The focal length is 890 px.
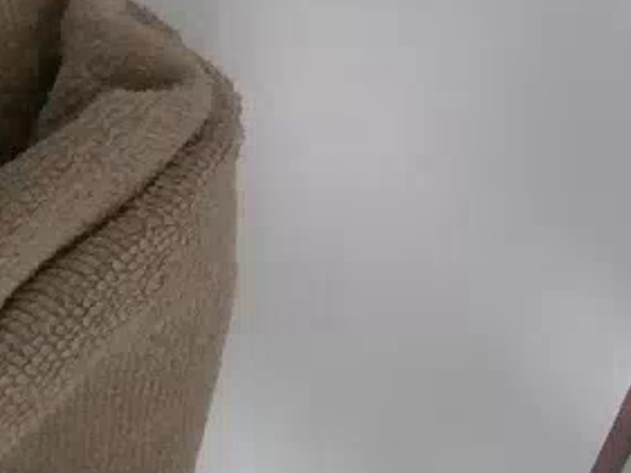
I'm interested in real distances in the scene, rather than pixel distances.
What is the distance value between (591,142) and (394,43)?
16.3cm

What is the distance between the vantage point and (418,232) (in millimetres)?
376

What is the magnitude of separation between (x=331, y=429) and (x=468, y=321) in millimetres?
89

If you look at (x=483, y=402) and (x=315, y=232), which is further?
(x=483, y=402)

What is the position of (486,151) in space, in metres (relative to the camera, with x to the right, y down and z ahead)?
(0.070, -0.036, 0.372)

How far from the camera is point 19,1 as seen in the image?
8.07 inches

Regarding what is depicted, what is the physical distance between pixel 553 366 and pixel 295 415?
221 mm

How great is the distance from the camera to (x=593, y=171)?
44.0 centimetres

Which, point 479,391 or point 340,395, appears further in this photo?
point 479,391

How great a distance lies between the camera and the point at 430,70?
0.32 meters

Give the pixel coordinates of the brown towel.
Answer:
(88,460)

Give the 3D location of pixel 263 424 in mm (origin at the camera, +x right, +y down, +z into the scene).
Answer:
(-23, 83, 388)

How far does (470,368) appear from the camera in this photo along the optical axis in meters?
0.49

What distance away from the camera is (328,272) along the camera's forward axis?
1.156 feet

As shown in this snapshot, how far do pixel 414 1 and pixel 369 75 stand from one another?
2.8cm

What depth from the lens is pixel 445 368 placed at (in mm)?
468

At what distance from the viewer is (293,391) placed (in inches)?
15.22

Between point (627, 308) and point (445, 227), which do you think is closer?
point (445, 227)
